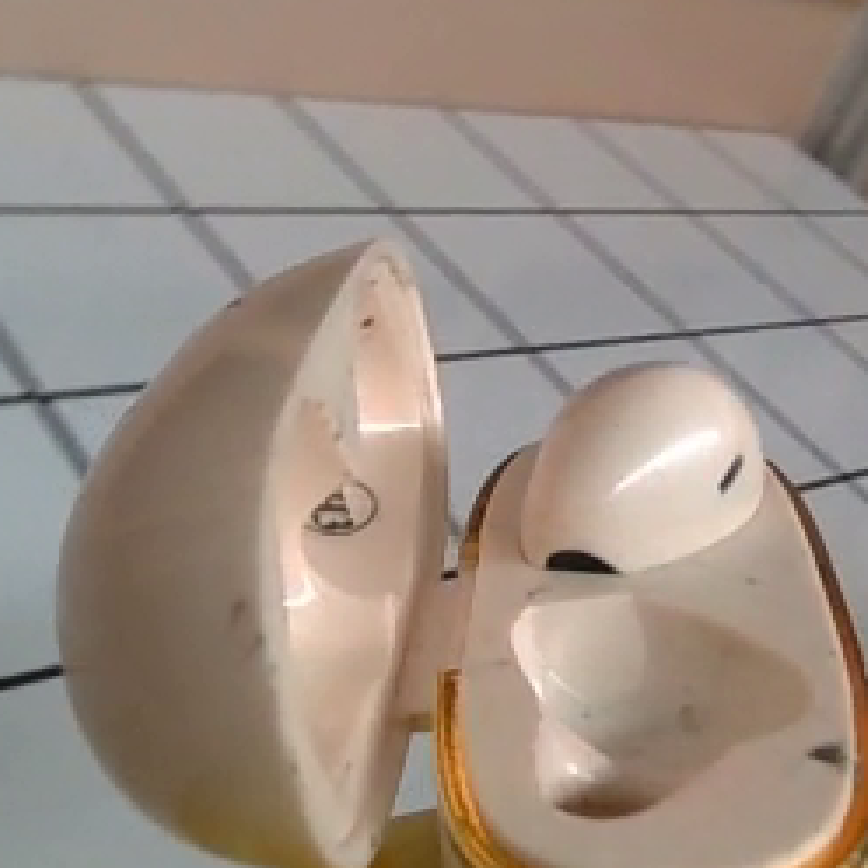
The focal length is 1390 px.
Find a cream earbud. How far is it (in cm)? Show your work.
Pixel: (656, 463)
Edges: (533, 469), (764, 469)
Size in the image = 764 - 533 = 231 px
Real size: about 1.5 cm
Depth = focal length * real size / size in the image = 1390 * 1.5 / 231 = 9.0 cm
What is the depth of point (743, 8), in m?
0.830
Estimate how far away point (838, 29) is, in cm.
90.8
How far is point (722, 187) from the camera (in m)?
0.803
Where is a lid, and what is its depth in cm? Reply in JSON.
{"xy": [257, 533], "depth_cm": 6.0}
